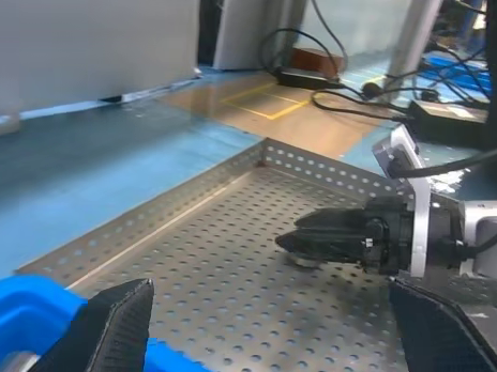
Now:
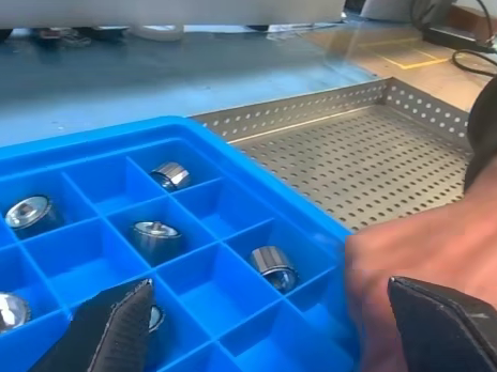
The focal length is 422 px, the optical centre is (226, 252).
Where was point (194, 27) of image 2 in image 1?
[35, 112]
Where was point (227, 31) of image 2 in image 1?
[76, 109]
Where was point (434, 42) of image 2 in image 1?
[289, 85]
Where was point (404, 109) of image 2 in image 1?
[286, 168]
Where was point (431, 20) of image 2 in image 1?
[281, 65]
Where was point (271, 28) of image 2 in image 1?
[126, 97]
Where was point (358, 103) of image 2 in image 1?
[239, 173]
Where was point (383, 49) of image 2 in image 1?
[246, 101]
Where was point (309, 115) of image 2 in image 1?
[190, 202]
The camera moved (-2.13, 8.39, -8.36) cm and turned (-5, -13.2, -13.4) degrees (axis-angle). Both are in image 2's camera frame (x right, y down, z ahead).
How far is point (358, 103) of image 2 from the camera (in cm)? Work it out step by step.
Same point in image 1: (239, 173)
Lens distortion: small
With the camera's turn undone = (239, 173) rotated by (5, 13.2, 13.4) degrees = (363, 148)
Disparity in y = 148 - 103 = 45 px
Pixels from centre = 148 - 252 = -104 px
Depth = (focal length · move down - pixels from centre · move ahead) / disparity = (422 · 8.39 - (-104) · (-8.36)) / 45 = (3540.58 - 869.44) / 45 = 2671.14 / 45 = 59.4 cm
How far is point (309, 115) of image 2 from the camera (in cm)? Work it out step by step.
Same point in image 1: (190, 202)
Lens distortion: small
With the camera's turn undone = (190, 202) rotated by (5, 13.2, 13.4) degrees = (304, 168)
Disparity in y = 168 - 115 = 53 px
Pixels from centre = 168 - 252 = -84 px
Depth = (focal length · move down - pixels from centre · move ahead) / disparity = (422 · 8.39 - (-84) · (-8.36)) / 53 = (3540.58 - 702.24) / 53 = 2838.34 / 53 = 53.6 cm
